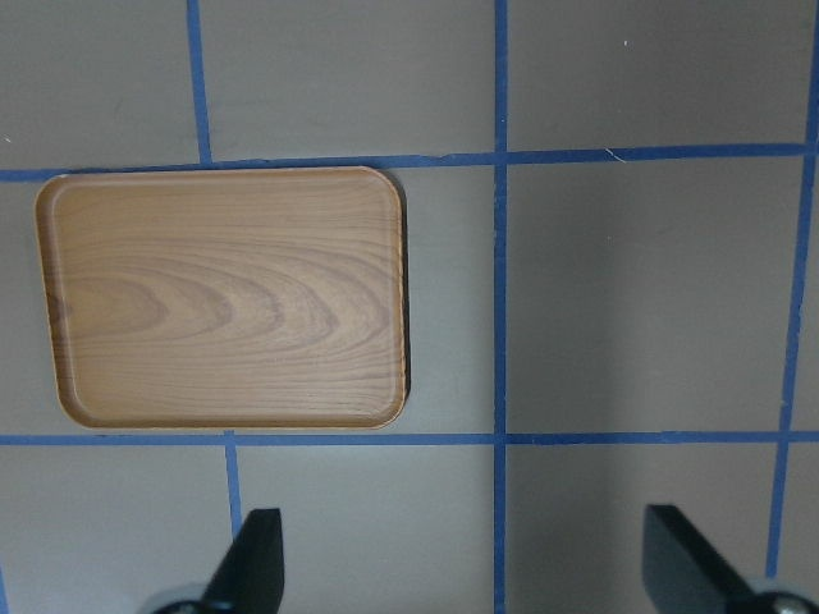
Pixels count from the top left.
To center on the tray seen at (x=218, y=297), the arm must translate left.
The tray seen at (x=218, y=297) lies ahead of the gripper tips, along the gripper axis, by 0.36 m.
